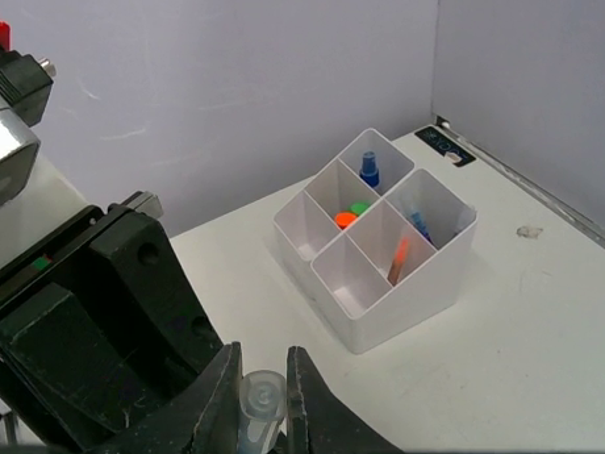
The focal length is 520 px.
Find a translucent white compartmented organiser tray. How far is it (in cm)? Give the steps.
Position in the image: (341, 267)
Edges: (315, 176), (440, 310)
Span in the image = √((440 - 315)² + (310 - 176)²) = 183 px
True span ≈ 21.2 cm
Depth = focal length · true span / span in the image = 520 · 21.2 / 183 = 60.2 cm
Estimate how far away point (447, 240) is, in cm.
54.4
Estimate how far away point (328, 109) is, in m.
0.765
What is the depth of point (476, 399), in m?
0.509
